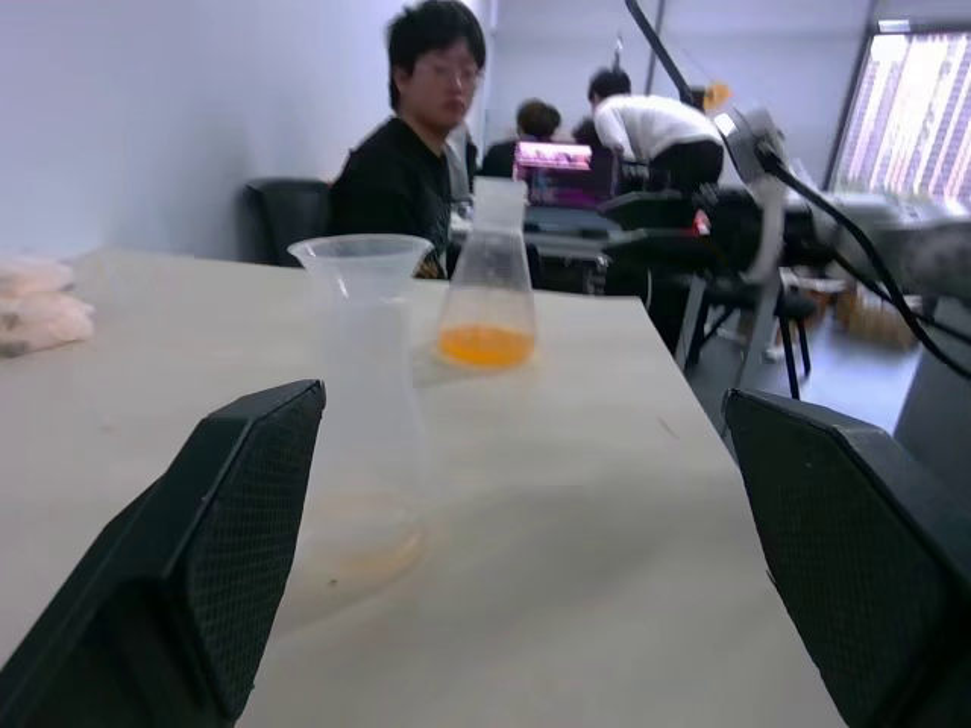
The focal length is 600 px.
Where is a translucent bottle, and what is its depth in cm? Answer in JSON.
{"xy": [487, 326], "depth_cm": 50.8}
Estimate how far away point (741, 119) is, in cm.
35.9
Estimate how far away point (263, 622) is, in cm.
7.5
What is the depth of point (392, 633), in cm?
23.8
